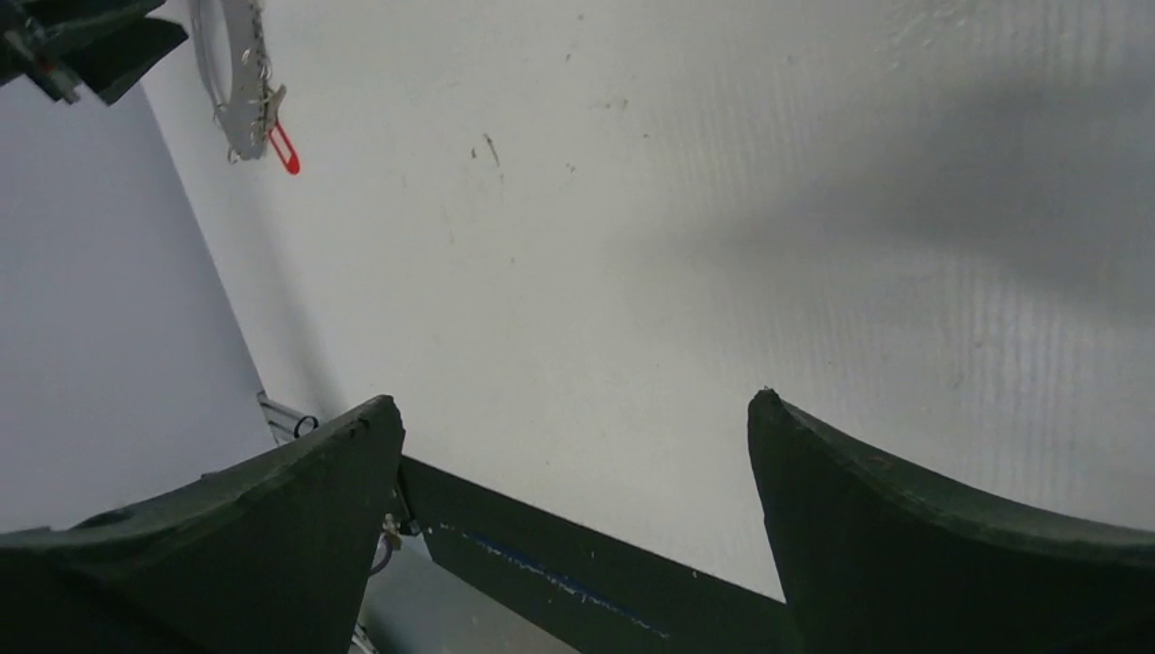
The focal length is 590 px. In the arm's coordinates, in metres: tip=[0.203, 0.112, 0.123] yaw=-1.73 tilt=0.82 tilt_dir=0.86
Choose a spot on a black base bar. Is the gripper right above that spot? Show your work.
Black base bar: at (586, 574)
Spot straight below the gripper: (771, 278)
Offset right in the picture ≈ -0.096 m
Offset up in the picture ≈ -0.242 m
Picture right, in the arm's axes = (cos(yaw), sin(yaw)) = (cos(-1.73), sin(-1.73)) = (-0.159, -0.987)
Picture up, in the arm's axes = (-sin(yaw), cos(yaw)) = (0.987, -0.159)
Move = offset right × picture right + offset up × picture up = -0.096 × (-0.159, -0.987) + (-0.242) × (0.987, -0.159) = (-0.224, 0.133) m
Goal = tip + move = (0.203, 0.112) + (-0.224, 0.133) = (-0.021, 0.245) m
Length of the move = √((-0.224)² + 0.133²) = 0.261 m
Lined up (within 0.02 m)? 0.261 ≥ 0.02, so no
